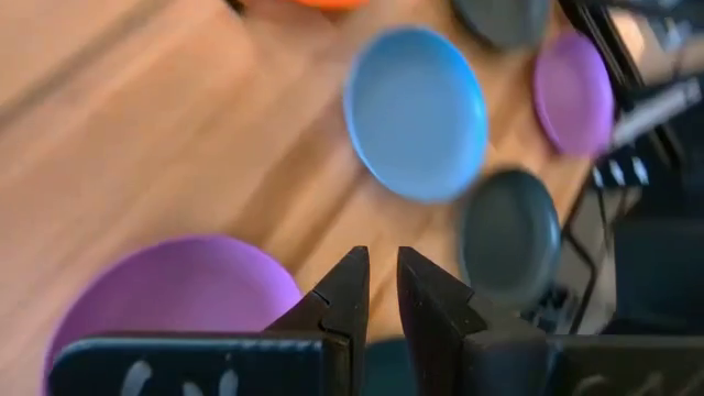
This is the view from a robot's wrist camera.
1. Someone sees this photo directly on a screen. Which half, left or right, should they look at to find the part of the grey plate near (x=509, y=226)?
Right
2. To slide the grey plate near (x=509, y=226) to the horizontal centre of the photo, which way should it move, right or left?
Left
